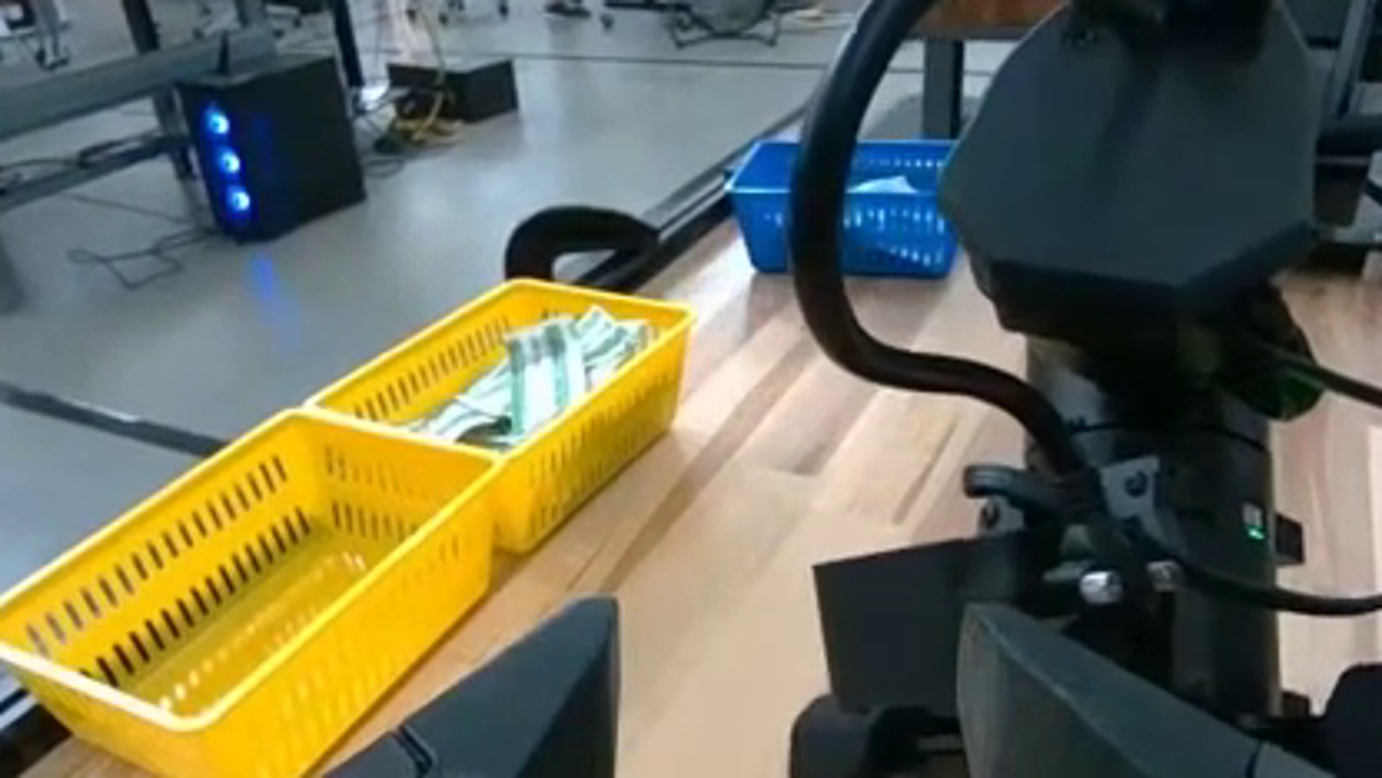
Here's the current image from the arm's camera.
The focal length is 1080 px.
The yellow bin at column 227, row 623 is approximately 16.2 centimeters in width.
Measured from the camera, the blue bin at column 901, row 241 is 66.9 centimeters away.
The range from the camera to the yellow bin at column 227, row 623 is 42.0 centimeters.
